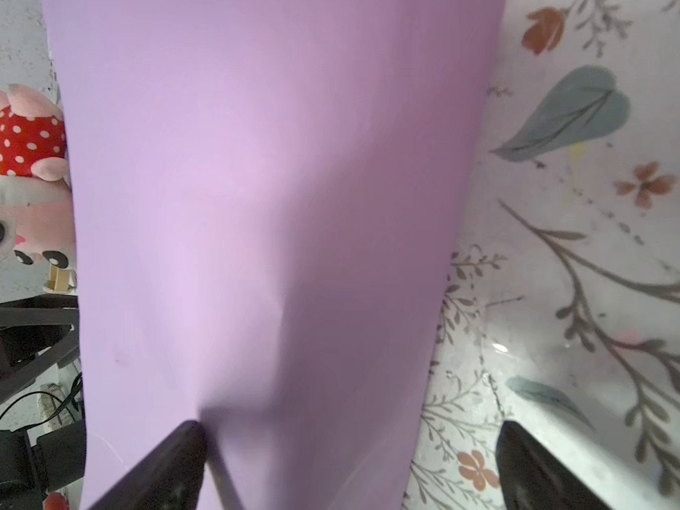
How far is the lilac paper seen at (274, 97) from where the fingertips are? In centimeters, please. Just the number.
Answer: 8.7
